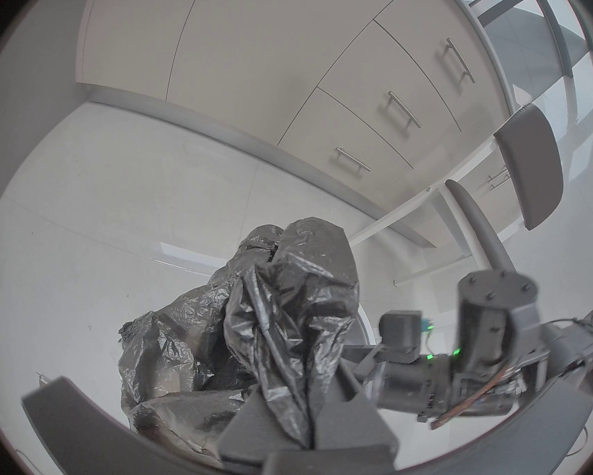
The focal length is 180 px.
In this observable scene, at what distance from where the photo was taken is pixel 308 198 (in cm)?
68.7

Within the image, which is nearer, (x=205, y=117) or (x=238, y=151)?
(x=205, y=117)

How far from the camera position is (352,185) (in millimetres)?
671

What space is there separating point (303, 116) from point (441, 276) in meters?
1.28

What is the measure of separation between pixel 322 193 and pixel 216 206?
455 mm

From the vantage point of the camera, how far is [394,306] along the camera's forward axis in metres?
0.68

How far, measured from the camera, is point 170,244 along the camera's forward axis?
0.35 meters

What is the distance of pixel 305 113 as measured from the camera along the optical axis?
0.44 metres

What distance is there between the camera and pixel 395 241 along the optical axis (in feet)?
3.10

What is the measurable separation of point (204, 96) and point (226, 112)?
78 millimetres

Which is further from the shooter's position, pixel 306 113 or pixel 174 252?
pixel 306 113

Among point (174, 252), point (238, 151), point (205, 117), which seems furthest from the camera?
point (238, 151)

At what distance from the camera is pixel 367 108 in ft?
1.35

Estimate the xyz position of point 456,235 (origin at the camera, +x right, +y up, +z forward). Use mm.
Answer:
(476, 7, 416)

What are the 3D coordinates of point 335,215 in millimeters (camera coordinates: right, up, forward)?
(165, 95, 739)

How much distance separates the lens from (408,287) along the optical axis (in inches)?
32.07

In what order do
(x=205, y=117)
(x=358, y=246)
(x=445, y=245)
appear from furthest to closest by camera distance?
(x=445, y=245) → (x=358, y=246) → (x=205, y=117)

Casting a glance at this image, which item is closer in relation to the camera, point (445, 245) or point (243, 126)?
point (243, 126)

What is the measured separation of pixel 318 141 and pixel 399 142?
26.7 cm

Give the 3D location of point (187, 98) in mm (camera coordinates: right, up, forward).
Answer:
(-312, 392, 385)

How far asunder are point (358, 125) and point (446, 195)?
317 millimetres

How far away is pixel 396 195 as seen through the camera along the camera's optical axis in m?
0.69

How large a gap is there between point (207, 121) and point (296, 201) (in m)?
0.41
